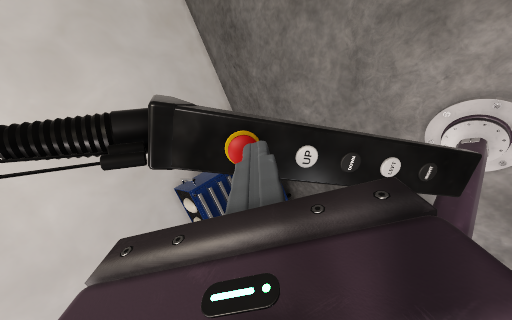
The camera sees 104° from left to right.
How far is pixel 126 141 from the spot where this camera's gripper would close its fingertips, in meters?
0.140

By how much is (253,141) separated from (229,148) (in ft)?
0.081

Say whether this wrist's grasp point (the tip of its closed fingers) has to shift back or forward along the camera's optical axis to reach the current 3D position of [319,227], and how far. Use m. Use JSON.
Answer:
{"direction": "back", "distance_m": 0.126}

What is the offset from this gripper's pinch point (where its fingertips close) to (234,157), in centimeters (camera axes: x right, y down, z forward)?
(-2.3, 0.3, 1.3)

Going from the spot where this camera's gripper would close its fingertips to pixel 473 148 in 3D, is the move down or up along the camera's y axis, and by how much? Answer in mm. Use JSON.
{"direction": "up", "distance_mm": 41}

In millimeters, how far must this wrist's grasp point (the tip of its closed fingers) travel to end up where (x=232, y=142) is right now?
29

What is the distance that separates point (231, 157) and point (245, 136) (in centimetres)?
2.5

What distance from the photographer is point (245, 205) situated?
9.7 cm

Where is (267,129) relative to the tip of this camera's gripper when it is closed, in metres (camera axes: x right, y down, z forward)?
(0.010, -0.026, 0.022)

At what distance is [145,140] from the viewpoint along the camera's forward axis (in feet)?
0.710

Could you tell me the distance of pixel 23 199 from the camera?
1.336m

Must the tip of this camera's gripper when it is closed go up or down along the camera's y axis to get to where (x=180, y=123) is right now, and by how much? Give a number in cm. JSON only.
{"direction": "up", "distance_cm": 3.0}

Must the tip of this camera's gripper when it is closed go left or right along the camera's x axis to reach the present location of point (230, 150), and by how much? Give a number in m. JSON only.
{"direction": "left", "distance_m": 0.027}

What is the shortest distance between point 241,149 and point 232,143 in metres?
0.011

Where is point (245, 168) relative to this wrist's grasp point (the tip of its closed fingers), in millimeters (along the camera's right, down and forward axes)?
(-9, 11, -51)

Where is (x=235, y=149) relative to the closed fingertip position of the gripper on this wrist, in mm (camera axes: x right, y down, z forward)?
(-22, -5, 10)

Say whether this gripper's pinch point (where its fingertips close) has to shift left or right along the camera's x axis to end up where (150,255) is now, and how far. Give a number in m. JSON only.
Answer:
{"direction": "left", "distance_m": 0.038}

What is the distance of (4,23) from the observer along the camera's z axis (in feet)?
4.376

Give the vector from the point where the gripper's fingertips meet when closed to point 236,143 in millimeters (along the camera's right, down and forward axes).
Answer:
(-21, -11, 9)

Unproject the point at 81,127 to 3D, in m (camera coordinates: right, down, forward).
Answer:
(-0.170, -0.032, 0.195)
